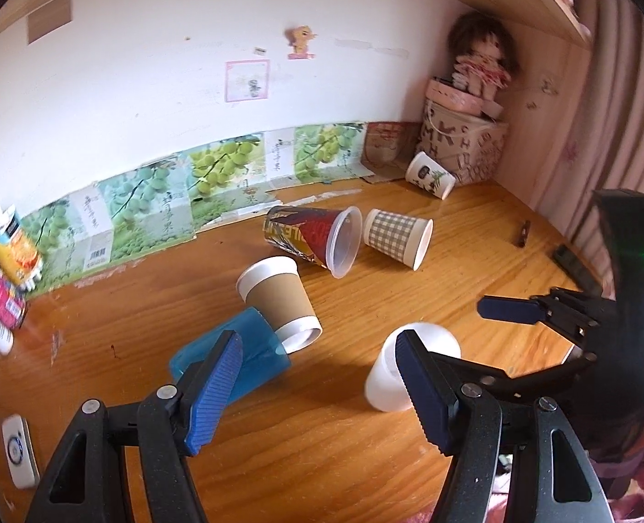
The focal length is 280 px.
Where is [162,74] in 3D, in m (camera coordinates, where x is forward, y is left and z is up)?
(0.299, 0.234, 0.277)

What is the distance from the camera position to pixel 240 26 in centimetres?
30.1

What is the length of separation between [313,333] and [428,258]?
0.220m

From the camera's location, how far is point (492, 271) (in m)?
0.394

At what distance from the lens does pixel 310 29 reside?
34.1cm

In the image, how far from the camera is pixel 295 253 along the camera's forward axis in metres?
0.362

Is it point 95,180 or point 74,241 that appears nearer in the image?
point 95,180

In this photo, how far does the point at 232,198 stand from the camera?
1.573 feet

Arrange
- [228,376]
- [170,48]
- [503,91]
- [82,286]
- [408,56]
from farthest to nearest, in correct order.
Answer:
[503,91]
[408,56]
[82,286]
[170,48]
[228,376]

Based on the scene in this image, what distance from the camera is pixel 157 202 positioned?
0.435m

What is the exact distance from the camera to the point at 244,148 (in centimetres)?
45.7

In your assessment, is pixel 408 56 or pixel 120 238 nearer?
pixel 120 238

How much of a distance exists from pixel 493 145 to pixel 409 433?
62.3cm

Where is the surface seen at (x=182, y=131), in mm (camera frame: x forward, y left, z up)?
(379, 224, 210)

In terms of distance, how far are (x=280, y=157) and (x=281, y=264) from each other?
0.975 feet

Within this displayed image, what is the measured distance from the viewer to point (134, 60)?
259 millimetres

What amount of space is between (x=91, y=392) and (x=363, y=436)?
1.002 feet

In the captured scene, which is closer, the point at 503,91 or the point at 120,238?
the point at 120,238

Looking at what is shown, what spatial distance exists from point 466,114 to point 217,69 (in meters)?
0.474

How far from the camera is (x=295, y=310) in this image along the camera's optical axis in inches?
10.35

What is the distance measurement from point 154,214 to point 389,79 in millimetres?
527

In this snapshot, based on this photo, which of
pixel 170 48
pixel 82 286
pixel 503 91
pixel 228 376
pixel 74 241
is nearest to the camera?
pixel 228 376

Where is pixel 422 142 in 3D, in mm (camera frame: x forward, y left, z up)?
(597, -237, 280)
